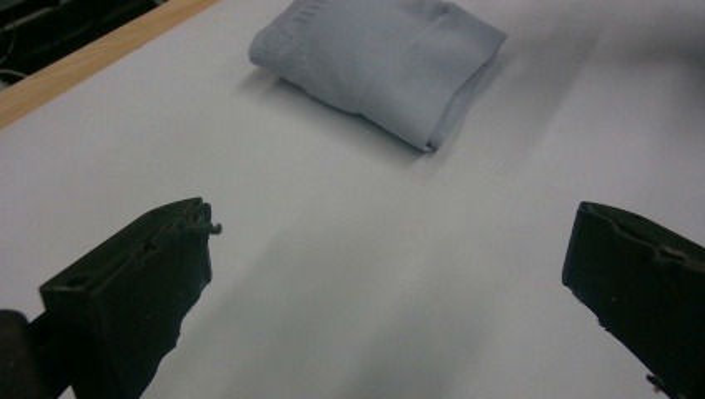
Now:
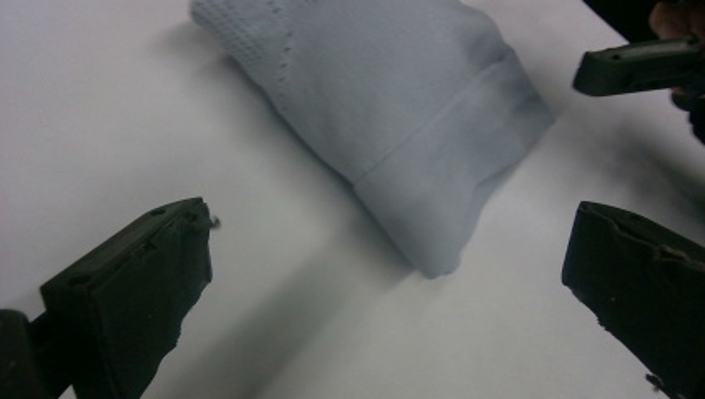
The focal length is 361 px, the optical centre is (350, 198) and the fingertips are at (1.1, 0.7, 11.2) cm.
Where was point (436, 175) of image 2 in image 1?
[412, 88]
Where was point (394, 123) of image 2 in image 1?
[370, 64]
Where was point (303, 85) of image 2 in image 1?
[316, 67]
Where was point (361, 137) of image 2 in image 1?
[353, 79]
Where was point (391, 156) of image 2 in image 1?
[374, 82]
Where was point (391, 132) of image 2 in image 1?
[370, 69]
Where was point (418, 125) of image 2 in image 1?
[386, 61]
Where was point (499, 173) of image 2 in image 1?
[471, 80]
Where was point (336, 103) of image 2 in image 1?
[335, 68]
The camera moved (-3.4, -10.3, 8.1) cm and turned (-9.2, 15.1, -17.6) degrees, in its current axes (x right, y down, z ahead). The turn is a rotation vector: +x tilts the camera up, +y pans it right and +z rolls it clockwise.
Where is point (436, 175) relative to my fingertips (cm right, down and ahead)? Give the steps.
Match in image 1: (412, 88)
Lens distortion: small
With the camera's turn undone = (412, 88) rotated by (9.2, -15.1, 17.6) degrees = (359, 36)
Parallax in y = 36 - 175 = -139 px
Pixels from centre = 36 - 198 = -162 px
Depth = (focal length · move down - pixels from centre · move ahead) / parallax = (361 · (-10.3) - (-162) · 8.1) / (-139) = (-3718.3 - (-1312.2)) / (-139) = -2406.1 / (-139) = 17.3 cm
Right of the camera = (x - centre x) · depth / focal length = (436 - 350) · 17.3 / 361 = 4.1 cm
Down from the camera = (y - centre y) · depth / focal length = (175 - 198) · 17.3 / 361 = -1.1 cm
From the fingertips = (right, down, depth) - fingertips = (4.1, -1.1, 17.3) - (1.1, 0.7, 11.2) = (3.0, -1.8, 6.1) cm
If I closed now, would that point be between the fingertips? no
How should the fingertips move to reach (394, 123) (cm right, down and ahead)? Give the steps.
Match in image 1: (370, 64)
Lens distortion: small
With the camera's turn undone = (370, 64) rotated by (9.2, -15.1, 17.6) degrees = (326, -8)
Parallax in y = -8 - 123 = -131 px
Pixels from centre = -8 - 198 = -206 px
Depth = (focal length · move down - pixels from centre · move ahead) / parallax = (361 · (-10.3) - (-206) · 8.1) / (-131) = (-3718.3 - (-1668.6)) / (-131) = -2049.7 / (-131) = 15.6 cm
Right of the camera = (x - centre x) · depth / focal length = (394 - 350) · 15.6 / 361 = 1.9 cm
Down from the camera = (y - centre y) · depth / focal length = (123 - 198) · 15.6 / 361 = -3.2 cm
From the fingertips = (right, down, depth) - fingertips = (1.9, -3.2, 15.6) - (1.1, 0.7, 11.2) = (0.8, -3.9, 4.4) cm
If I closed now, would that point be between the fingertips? no
